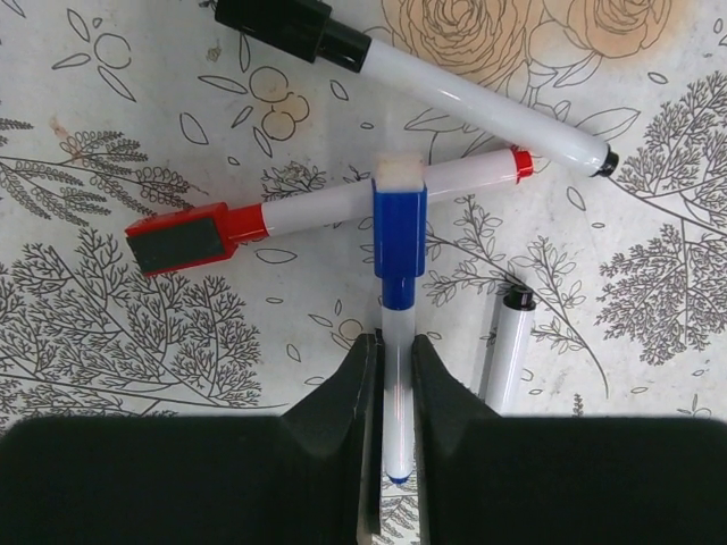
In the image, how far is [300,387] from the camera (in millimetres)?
158

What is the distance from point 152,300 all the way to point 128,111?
52 millimetres

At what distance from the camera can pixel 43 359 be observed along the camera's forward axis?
0.15 m

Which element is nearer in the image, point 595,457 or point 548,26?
point 595,457

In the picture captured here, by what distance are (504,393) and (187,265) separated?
0.342ft

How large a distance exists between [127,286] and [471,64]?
0.369 feet

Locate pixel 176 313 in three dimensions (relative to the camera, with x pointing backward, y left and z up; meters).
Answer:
(-0.148, 0.054, -0.012)

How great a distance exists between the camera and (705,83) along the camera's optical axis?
0.407 ft

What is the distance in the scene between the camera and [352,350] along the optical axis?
0.13 m

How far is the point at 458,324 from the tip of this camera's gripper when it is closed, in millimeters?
20

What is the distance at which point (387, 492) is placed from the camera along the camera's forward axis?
0.17 meters

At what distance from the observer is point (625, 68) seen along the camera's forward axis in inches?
4.84

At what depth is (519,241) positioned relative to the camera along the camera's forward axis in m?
0.14

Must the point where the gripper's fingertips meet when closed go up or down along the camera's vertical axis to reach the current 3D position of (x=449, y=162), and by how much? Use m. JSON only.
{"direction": "up", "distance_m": 0.049}

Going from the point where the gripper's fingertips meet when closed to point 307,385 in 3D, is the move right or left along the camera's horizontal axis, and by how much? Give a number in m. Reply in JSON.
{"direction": "left", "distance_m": 0.028}

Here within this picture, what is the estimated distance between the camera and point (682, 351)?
6.11 inches

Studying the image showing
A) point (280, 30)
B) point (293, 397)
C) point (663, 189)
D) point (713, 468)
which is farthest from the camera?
point (293, 397)

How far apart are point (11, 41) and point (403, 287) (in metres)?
0.11

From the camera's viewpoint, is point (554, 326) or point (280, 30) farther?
point (554, 326)

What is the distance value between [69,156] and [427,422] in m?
0.11

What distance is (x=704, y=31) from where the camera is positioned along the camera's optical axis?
12.0cm

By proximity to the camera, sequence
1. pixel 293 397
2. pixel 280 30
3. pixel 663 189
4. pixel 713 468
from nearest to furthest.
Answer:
pixel 713 468, pixel 280 30, pixel 663 189, pixel 293 397

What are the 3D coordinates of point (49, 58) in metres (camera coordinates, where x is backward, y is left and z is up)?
(-0.122, 0.074, 0.051)

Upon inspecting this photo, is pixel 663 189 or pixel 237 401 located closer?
pixel 663 189

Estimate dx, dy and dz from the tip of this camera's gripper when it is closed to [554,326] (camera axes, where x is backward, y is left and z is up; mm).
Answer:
(-2, -51, 3)

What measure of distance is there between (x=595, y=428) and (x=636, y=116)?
0.406ft

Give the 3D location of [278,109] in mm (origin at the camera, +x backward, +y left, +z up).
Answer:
(-127, 21, 41)
